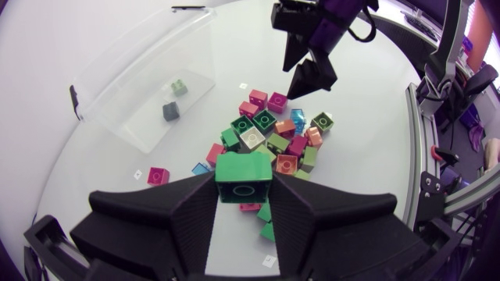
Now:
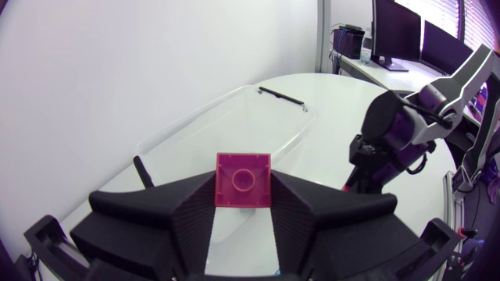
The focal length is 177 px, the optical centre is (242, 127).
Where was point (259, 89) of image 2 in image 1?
[173, 8]
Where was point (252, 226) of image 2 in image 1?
[177, 132]
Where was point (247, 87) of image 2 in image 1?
[164, 10]
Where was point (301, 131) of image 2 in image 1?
[189, 23]
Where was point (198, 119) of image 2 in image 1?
[120, 45]
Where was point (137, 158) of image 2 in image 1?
[72, 87]
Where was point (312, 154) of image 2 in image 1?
[240, 61]
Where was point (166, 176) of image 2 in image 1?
[101, 101]
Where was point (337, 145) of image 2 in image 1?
[269, 51]
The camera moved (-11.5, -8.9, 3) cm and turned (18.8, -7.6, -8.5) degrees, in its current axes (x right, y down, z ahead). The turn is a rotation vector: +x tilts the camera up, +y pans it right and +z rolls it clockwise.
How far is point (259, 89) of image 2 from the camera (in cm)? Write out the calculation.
In image 1: (173, 8)
Lens distortion: too large to triangulate
Depth by eye ~ 36.3 cm
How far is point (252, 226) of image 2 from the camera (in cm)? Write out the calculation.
In image 1: (177, 132)
Lens distortion: too large to triangulate
Depth by eye ~ 30.8 cm
